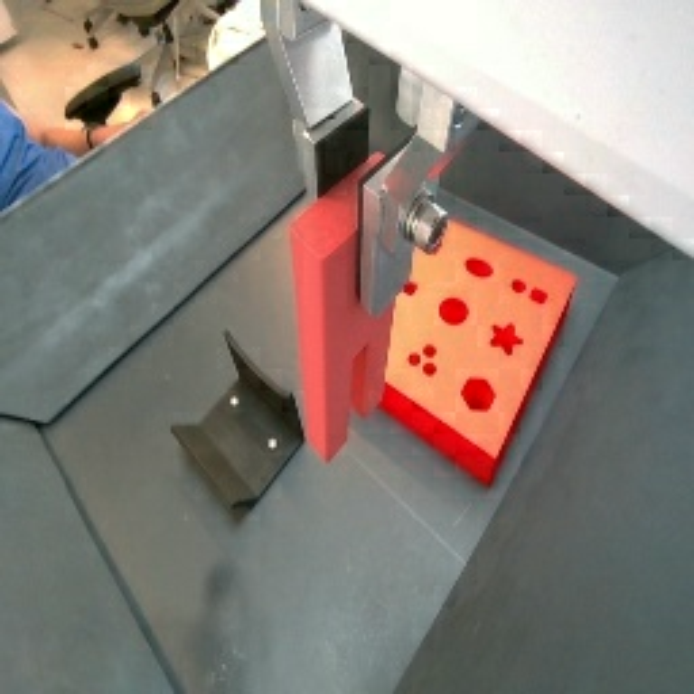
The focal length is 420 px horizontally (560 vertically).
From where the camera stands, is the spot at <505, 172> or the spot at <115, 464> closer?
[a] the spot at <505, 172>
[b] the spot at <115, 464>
b
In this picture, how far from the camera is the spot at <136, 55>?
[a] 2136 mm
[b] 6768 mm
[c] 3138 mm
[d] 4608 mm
c
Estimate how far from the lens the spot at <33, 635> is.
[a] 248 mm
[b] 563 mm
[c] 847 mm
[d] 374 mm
d
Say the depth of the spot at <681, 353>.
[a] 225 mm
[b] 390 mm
b
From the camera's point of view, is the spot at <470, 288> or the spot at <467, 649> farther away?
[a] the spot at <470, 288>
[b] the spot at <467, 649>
a
